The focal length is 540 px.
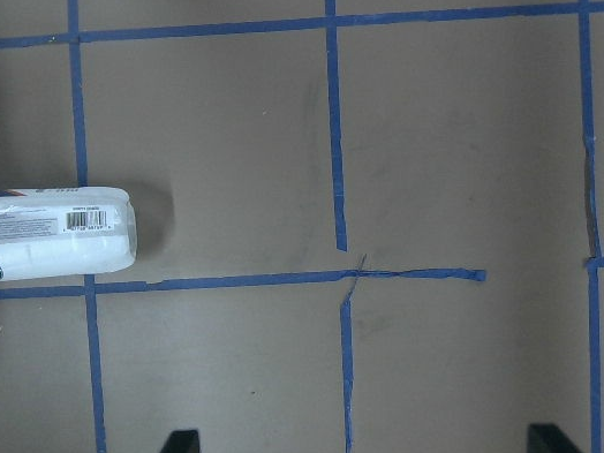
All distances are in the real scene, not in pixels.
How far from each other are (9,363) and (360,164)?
1.281 ft

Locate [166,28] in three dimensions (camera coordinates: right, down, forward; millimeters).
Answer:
(-126, -185, 511)

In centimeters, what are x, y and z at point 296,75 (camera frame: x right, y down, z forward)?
(-0.5, -14.1, 50.7)

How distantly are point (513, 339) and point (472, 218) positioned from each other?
0.12 meters

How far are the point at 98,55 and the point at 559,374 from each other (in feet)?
1.75

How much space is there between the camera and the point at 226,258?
1.686 ft

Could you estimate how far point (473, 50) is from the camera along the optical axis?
1.642ft

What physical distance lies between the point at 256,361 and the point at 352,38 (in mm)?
319

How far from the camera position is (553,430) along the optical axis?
0.14 m

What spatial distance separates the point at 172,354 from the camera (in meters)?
0.52

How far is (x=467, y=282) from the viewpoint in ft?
1.66

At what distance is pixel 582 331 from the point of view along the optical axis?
502 millimetres

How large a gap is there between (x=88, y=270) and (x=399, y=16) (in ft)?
1.18

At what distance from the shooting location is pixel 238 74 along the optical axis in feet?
1.67

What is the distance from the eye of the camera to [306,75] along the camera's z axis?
0.51m

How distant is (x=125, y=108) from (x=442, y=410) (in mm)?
419

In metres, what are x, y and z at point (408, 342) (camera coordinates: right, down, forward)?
(0.103, 0.112, 0.509)

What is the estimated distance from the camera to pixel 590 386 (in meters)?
0.50
